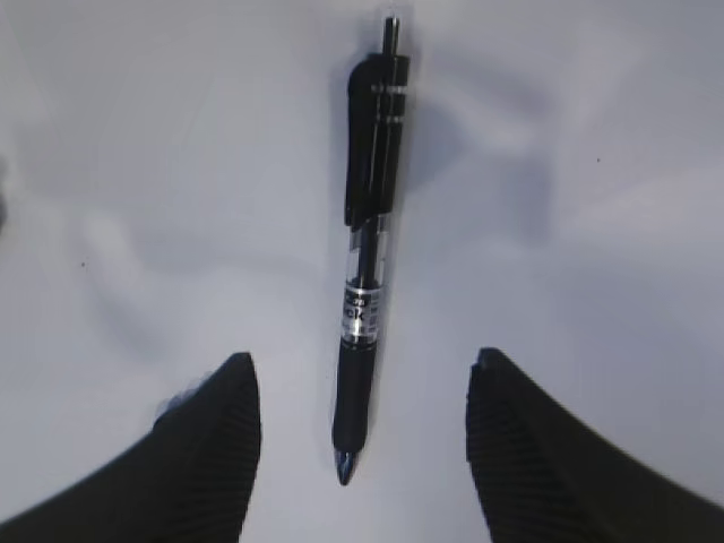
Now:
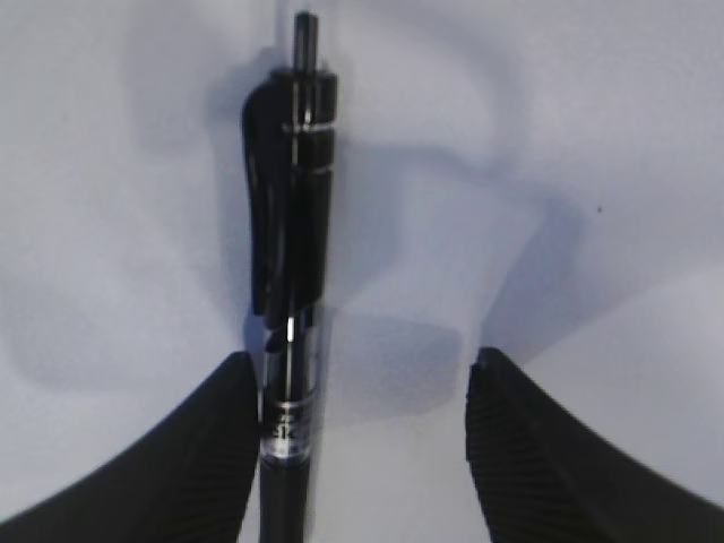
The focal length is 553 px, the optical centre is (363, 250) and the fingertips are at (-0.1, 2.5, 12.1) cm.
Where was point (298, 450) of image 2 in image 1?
[365, 332]
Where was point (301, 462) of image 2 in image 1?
[368, 343]
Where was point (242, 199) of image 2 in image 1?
[344, 144]
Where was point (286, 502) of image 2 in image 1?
[355, 378]
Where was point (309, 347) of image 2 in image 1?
[380, 250]
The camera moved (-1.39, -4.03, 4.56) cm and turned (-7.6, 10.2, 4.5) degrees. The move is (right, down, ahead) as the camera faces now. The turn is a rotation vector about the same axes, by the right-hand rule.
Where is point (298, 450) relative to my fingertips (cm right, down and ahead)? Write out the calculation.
Same point in image 1: (365, 332)
Lens distortion: small
With the camera's turn undone = (365, 332) rotated by (7.6, -10.2, -4.5) degrees = (270, 262)
Disparity in y = 262 - 450 = -188 px
Pixels from centre = 262 - 250 = 12 px
Depth = (focal length * move down - pixels from centre * move ahead) / disparity = (553 * (-4.03) - 12 * 4.56) / (-188) = (-2228.59 - 54.72) / (-188) = -2283.31 / (-188) = 12.1 cm
Right of the camera = (x - centre x) * depth / focal length = (298 - 363) * 12.1 / 553 = -1.4 cm
Down from the camera = (y - centre y) * depth / focal length = (450 - 250) * 12.1 / 553 = 4.4 cm
Offset = (right, down, depth) - fingertips = (-1.4, 4.4, 12.1) - (-0.1, 2.5, 12.1) = (-1.3, 1.9, 0.0) cm
Is that point where the fingertips would close? maybe
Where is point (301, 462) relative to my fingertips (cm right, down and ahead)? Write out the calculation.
Same point in image 1: (368, 343)
Lens distortion: small
With the camera's turn undone = (368, 343) rotated by (7.6, -10.2, -4.5) degrees = (274, 273)
Disparity in y = 273 - 462 = -189 px
Pixels from centre = 273 - 250 = 23 px
Depth = (focal length * move down - pixels from centre * move ahead) / disparity = (553 * (-4.03) - 23 * 4.56) / (-189) = (-2228.59 - 104.88) / (-189) = -2333.47 / (-189) = 12.3 cm
Right of the camera = (x - centre x) * depth / focal length = (301 - 363) * 12.3 / 553 = -1.4 cm
Down from the camera = (y - centre y) * depth / focal length = (462 - 250) * 12.3 / 553 = 4.7 cm
Offset = (right, down, depth) - fingertips = (-1.4, 4.7, 12.3) - (-0.1, 2.5, 12.1) = (-1.3, 2.2, 0.2) cm
Is that point where the fingertips would close? no
